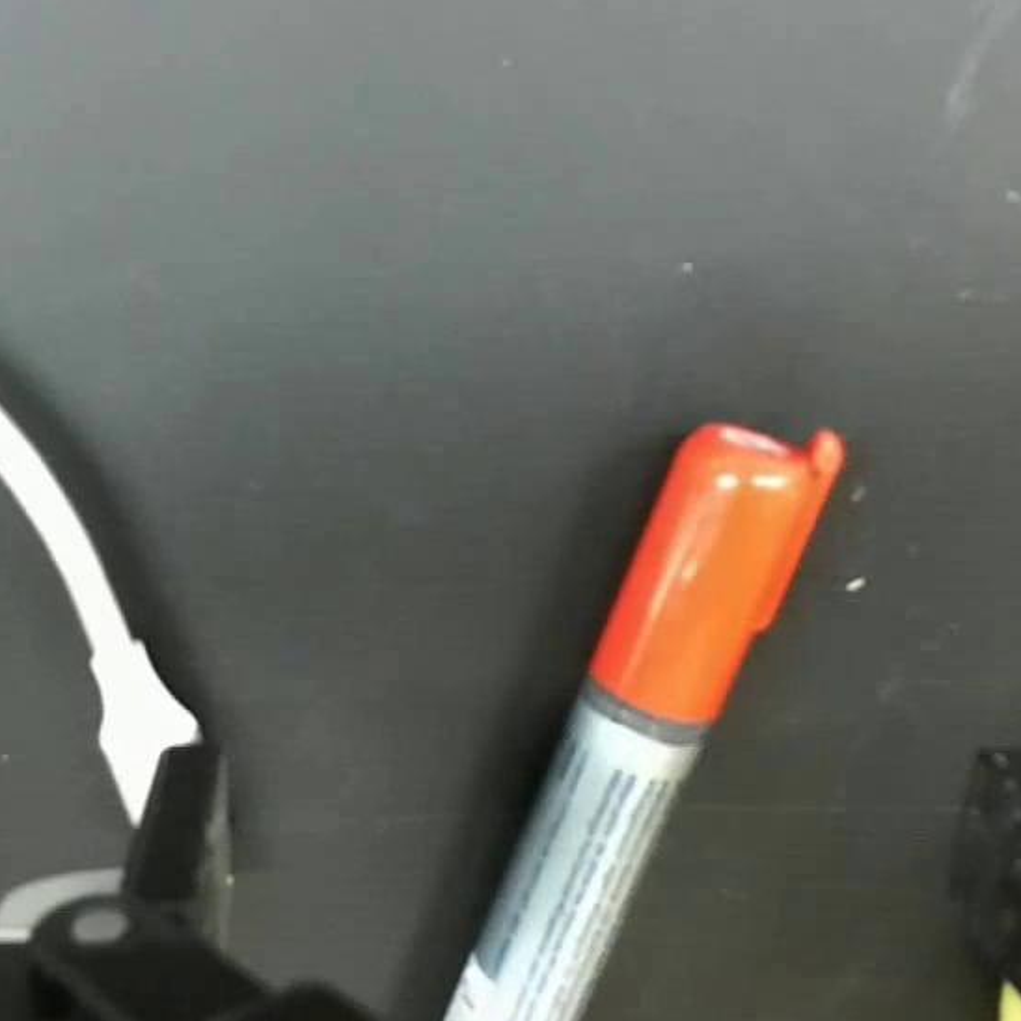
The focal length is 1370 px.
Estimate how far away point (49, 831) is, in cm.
20.5
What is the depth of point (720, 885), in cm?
21.2
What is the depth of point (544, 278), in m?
0.173
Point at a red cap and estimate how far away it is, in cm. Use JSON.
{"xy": [749, 483], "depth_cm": 16.9}
